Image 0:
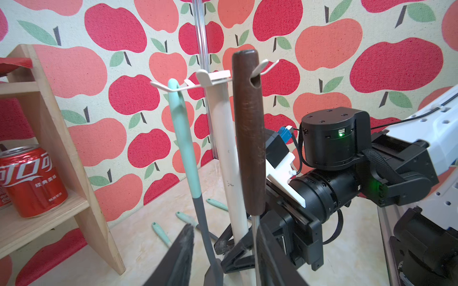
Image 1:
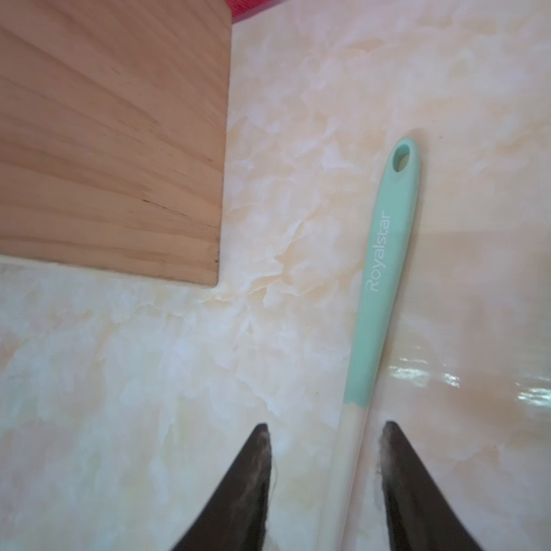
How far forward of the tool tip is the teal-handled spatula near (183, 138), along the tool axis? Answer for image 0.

Roughly 0.063 metres.

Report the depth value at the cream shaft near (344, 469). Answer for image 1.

Its depth is about 0.138 metres.

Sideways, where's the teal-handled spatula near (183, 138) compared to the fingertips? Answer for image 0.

About 0.037 metres left.

